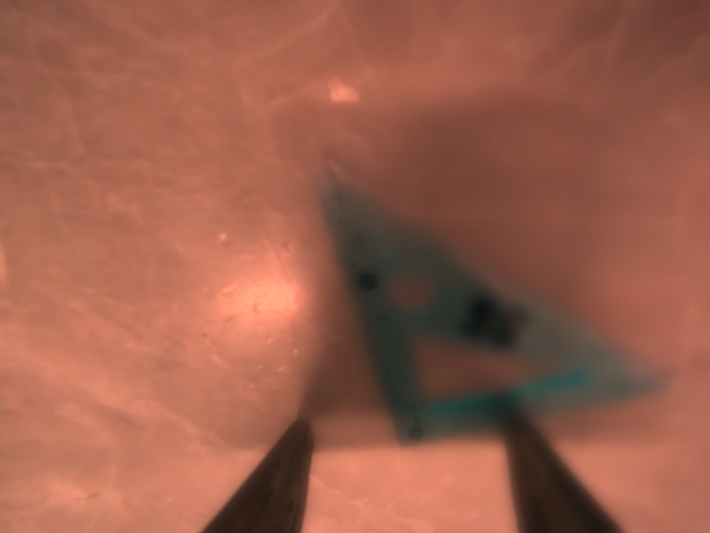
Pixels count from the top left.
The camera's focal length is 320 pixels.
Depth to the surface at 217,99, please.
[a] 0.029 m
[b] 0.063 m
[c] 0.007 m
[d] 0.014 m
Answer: [b] 0.063 m
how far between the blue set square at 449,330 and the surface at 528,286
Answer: 0.021 m
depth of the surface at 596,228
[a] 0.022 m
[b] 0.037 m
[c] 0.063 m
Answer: [c] 0.063 m
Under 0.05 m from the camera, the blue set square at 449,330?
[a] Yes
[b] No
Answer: [b] No
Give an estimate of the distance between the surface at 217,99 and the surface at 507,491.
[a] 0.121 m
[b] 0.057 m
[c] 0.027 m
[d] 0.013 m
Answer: [a] 0.121 m
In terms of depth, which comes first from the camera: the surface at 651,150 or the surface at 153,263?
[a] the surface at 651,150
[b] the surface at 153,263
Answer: [a] the surface at 651,150
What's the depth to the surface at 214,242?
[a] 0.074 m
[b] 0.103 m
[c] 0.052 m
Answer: [a] 0.074 m
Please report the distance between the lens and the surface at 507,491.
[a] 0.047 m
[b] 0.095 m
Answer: [b] 0.095 m
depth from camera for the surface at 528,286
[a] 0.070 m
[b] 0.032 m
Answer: [a] 0.070 m
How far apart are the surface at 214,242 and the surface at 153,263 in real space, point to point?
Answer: 0.015 m
